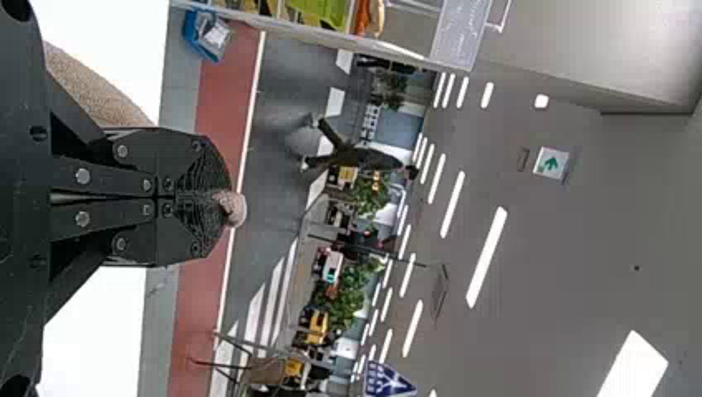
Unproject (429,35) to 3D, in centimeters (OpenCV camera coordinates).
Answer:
(42.7, -88.2, 194.7)

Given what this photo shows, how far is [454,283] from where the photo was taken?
541.1 cm

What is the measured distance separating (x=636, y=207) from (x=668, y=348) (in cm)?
80.0

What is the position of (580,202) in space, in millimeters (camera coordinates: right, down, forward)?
(1730, 43, 2688)

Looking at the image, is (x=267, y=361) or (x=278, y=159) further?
(x=278, y=159)

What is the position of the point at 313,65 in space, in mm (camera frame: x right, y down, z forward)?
(-514, -1810, 4914)

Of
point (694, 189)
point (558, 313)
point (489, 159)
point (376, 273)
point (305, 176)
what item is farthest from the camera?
point (376, 273)

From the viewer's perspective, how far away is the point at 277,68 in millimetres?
3517

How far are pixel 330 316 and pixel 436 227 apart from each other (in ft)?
17.013

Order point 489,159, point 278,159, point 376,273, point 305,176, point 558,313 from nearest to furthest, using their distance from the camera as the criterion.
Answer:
1. point 558,313
2. point 278,159
3. point 489,159
4. point 305,176
5. point 376,273

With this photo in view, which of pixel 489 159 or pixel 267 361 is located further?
pixel 489 159

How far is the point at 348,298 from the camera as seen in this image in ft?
37.612

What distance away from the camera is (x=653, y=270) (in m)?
1.883

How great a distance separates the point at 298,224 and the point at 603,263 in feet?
16.793

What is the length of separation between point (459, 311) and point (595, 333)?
2768 mm

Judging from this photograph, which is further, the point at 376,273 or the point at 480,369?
the point at 376,273

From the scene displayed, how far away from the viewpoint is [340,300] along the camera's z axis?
1138.9cm

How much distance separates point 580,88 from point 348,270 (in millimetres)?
11040

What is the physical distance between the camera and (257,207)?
3.981 meters

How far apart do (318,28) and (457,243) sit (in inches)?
194.71

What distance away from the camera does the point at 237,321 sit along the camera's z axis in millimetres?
4265

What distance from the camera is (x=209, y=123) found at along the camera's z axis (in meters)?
2.438

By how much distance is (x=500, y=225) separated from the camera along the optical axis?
13.484ft
